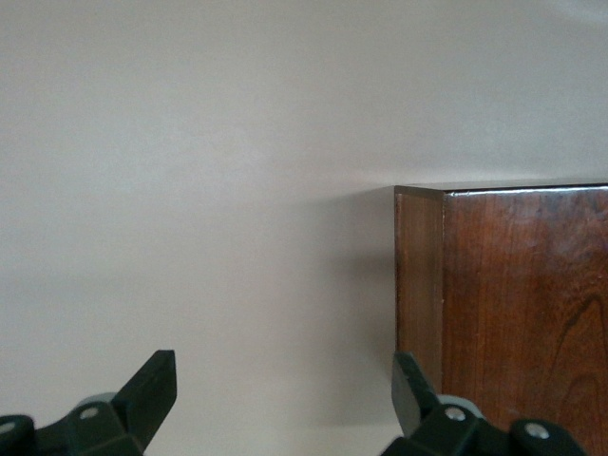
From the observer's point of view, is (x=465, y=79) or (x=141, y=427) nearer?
(x=141, y=427)

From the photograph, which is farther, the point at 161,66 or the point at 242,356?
the point at 242,356

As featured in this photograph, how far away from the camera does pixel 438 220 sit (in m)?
0.382

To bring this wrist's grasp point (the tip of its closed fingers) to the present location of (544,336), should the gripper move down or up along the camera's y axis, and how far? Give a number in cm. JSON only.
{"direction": "down", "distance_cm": 4.8}

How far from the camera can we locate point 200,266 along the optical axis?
0.594m

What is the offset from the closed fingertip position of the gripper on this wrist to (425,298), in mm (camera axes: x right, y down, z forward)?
(151, 17, 274)

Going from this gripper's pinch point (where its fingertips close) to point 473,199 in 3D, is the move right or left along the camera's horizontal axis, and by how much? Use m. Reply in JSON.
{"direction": "right", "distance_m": 0.176}

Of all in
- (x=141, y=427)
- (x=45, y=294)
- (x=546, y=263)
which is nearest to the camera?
(x=141, y=427)

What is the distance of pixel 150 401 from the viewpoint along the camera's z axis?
0.127 m

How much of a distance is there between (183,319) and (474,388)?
441 mm

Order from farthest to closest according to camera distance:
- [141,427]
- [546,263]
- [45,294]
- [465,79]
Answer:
[45,294]
[465,79]
[546,263]
[141,427]

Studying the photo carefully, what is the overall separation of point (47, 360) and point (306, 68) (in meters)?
0.642

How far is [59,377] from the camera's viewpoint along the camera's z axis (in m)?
0.624

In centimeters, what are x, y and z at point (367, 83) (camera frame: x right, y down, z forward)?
(9.0, -22.3, 54.9)

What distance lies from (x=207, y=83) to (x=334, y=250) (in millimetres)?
321

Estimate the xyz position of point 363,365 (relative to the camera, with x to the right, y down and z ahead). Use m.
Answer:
(0.095, 0.224, 0.618)

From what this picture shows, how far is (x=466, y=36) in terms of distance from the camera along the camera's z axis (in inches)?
21.19

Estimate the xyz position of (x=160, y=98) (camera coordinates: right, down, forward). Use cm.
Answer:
(-22.3, -20.3, 55.5)

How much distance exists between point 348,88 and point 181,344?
49.0 centimetres

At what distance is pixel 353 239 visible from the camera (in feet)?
1.922

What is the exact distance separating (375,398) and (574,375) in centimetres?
31.9

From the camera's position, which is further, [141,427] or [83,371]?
[83,371]

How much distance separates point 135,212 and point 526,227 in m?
0.538

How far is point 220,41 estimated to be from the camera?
542 mm

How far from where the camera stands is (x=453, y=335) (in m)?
0.385

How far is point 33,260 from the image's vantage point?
594 millimetres

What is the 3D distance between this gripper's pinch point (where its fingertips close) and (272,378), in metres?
0.497
